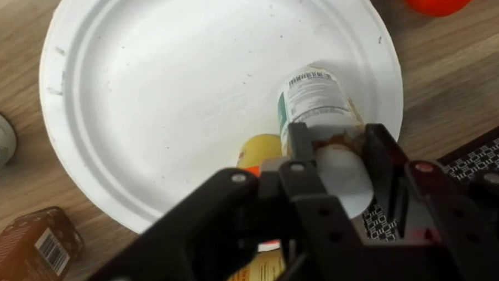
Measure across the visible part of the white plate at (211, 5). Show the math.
True size ~ 20.3 cm
Edge pixels: (45, 118), (367, 0)
Size in the image = sqrt((367 - 45)**2 + (118 - 0)**2) = 343 px
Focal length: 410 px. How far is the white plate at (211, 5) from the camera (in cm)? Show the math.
Depth = focal length * true size / size in the image = 410 * 20.3 / 343 = 24.3 cm
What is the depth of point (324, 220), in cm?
9.4
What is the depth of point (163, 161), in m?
0.282
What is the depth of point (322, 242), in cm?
8.7
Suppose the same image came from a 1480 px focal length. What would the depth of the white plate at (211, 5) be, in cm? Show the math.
Depth = focal length * true size / size in the image = 1480 * 20.3 / 343 = 87.6 cm
